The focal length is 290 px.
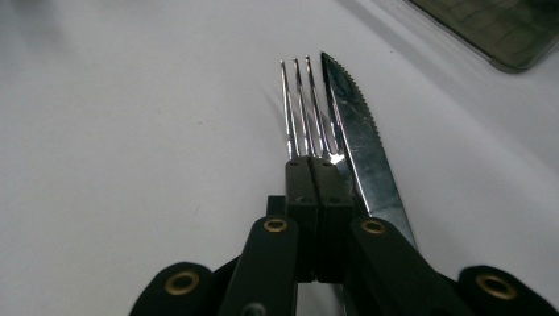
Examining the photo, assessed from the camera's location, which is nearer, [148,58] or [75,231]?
[75,231]

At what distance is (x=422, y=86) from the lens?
13.4 centimetres

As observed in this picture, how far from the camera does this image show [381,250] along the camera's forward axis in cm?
6.0

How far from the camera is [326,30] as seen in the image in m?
0.154

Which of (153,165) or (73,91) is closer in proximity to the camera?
(153,165)

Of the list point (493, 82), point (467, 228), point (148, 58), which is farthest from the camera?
point (148, 58)

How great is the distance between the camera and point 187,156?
125mm

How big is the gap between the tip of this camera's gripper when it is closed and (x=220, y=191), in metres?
0.034

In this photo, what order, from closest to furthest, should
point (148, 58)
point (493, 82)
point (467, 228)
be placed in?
point (467, 228) → point (493, 82) → point (148, 58)

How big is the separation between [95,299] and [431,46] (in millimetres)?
183

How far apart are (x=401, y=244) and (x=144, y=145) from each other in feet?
0.369

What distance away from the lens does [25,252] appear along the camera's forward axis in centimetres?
11.0

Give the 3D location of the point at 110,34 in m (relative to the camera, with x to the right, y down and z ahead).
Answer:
(-0.098, -0.071, 0.164)

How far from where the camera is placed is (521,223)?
0.105 metres

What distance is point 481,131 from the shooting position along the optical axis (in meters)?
0.122

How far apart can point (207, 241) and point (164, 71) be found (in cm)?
9.3

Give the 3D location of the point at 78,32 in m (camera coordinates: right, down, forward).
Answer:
(-0.118, -0.074, 0.167)

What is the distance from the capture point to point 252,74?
0.471ft

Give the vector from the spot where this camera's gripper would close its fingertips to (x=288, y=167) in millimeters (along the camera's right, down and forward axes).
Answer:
(-6, -3, -21)

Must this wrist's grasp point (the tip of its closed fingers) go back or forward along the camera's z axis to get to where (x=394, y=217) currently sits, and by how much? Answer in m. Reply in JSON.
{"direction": "back", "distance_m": 0.027}

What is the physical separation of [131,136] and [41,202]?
0.145 ft

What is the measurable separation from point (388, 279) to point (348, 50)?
0.405ft

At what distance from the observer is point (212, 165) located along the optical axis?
0.122 m

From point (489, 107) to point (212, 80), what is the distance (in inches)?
5.09

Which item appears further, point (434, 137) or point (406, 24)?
point (406, 24)

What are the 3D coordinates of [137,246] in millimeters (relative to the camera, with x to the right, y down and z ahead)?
(-54, 34, 108)

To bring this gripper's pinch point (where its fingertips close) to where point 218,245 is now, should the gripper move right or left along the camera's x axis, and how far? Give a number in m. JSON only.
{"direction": "left", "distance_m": 0.032}
